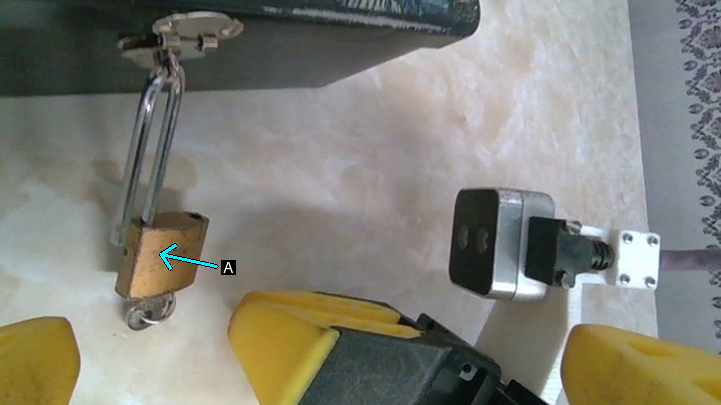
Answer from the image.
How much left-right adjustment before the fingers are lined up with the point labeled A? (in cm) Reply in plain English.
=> Approximately 5.2 centimeters left.
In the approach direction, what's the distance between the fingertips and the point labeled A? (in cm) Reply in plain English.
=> 6.1 centimeters along the approach axis.
